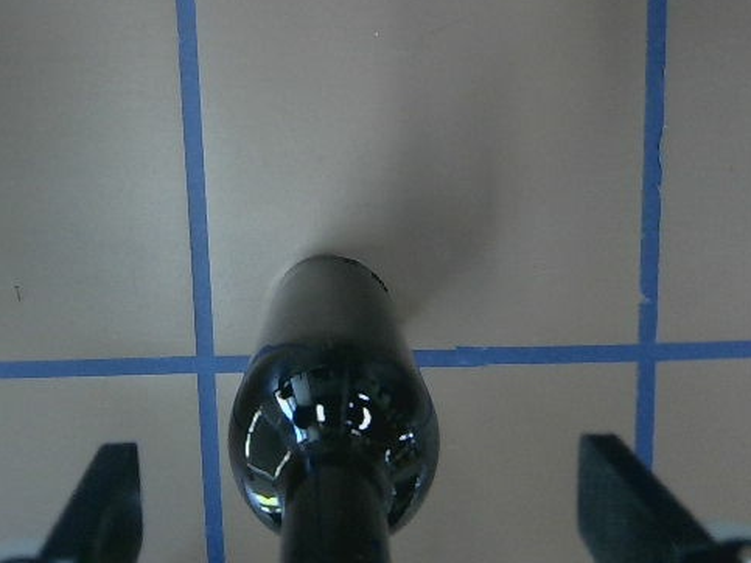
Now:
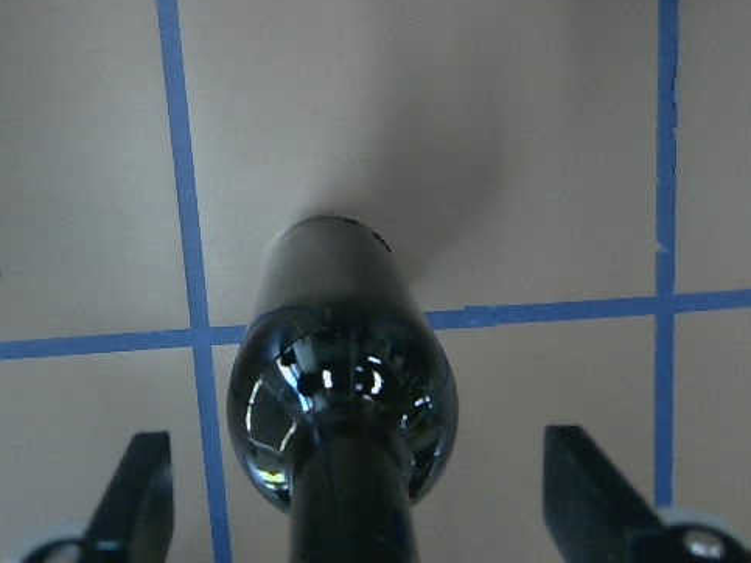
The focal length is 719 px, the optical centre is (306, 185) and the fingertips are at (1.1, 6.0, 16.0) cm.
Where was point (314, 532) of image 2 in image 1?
[301, 553]
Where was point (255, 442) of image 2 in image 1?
[252, 467]
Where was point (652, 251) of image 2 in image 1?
[636, 300]
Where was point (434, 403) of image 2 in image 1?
[417, 439]
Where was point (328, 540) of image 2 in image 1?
[313, 554]
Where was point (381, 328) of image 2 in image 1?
[372, 368]
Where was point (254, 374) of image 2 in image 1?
[254, 404]
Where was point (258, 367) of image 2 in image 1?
[259, 399]
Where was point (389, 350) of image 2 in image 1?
[378, 389]
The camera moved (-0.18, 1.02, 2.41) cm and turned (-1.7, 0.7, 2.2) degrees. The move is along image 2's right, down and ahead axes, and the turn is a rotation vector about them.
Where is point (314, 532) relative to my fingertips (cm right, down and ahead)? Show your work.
In image 1: (301, 553)
Lens distortion: small
With the camera's turn undone = (301, 553) rotated by (1.7, -0.7, -2.2) degrees = (306, 527)
Disparity in x = 306 - 314 = -8 px, too small to triangulate
Depth by eye ≈ 15.4 cm
Right of the camera = (x - centre x) * depth / focal length = (314 - 306) * 15.4 / 719 = 0.2 cm
Down from the camera = (y - centre y) * depth / focal length = (532 - 185) * 15.4 / 719 = 7.4 cm
From the fingertips = (right, down, depth) - fingertips = (0.2, 7.4, 15.4) - (1.1, 6.0, 16.0) = (-0.9, 1.4, -0.6) cm
Between the fingers? maybe
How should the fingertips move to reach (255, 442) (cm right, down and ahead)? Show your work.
In image 1: (252, 467)
Lens distortion: small
With the camera's turn undone = (252, 467) rotated by (1.7, -0.7, -2.2) degrees = (254, 445)
Disparity in y = 445 - 442 = 3 px, too small to triangulate
Depth by eye ≈ 20.9 cm
Right of the camera = (x - centre x) * depth / focal length = (255 - 306) * 20.9 / 719 = -1.5 cm
Down from the camera = (y - centre y) * depth / focal length = (442 - 185) * 20.9 / 719 = 7.5 cm
From the fingertips = (right, down, depth) - fingertips = (-1.5, 7.5, 20.9) - (1.1, 6.0, 16.0) = (-2.6, 1.5, 4.9) cm
Between the fingers? no
